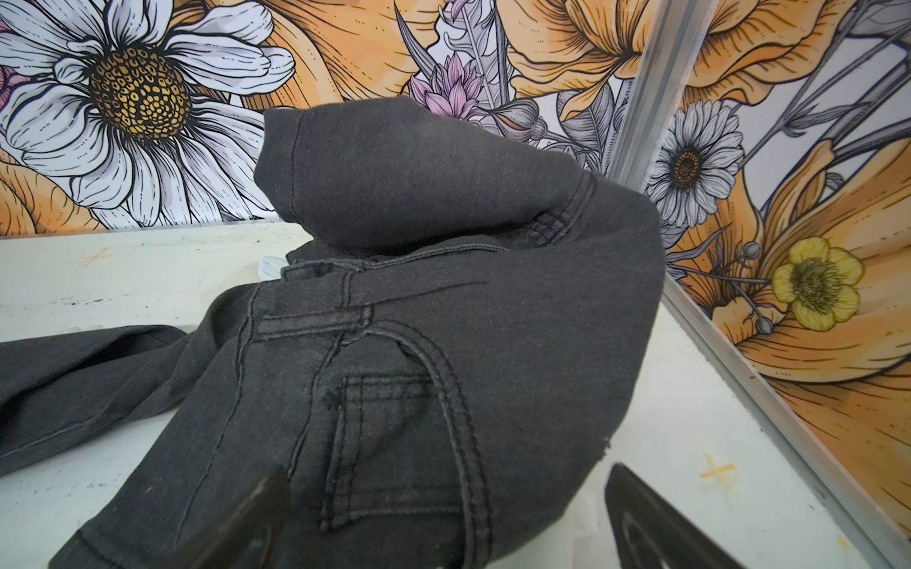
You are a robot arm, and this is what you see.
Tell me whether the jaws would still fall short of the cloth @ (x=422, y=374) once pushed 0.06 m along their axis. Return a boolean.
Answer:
false
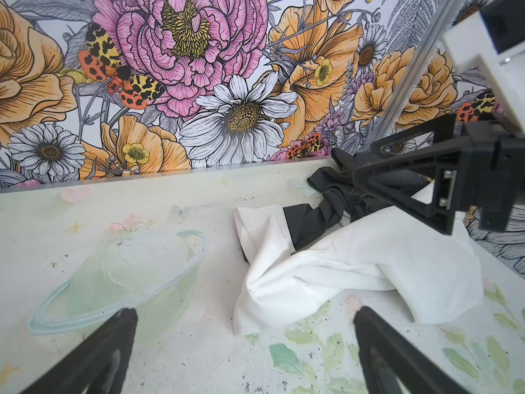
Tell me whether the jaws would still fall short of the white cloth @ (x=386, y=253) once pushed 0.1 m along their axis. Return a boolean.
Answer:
true
